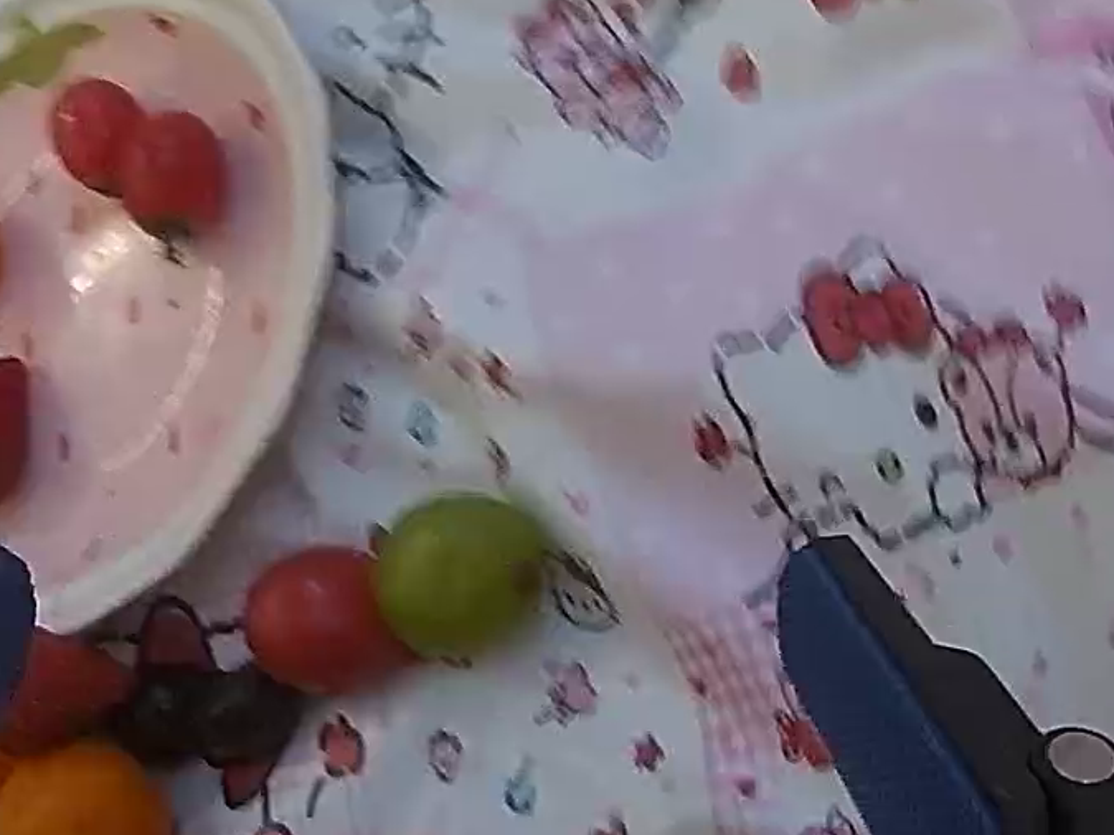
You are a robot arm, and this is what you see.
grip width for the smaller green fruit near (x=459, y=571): 3.2 cm
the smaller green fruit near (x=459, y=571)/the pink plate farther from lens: the pink plate
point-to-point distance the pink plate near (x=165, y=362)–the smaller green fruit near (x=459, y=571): 11.2 cm
